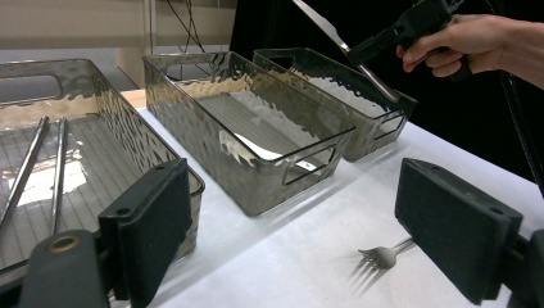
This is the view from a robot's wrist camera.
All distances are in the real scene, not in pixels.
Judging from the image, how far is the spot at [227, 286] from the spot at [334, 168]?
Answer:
about 0.200 m
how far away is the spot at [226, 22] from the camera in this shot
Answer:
about 1.421 m
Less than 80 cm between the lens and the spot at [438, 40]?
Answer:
yes
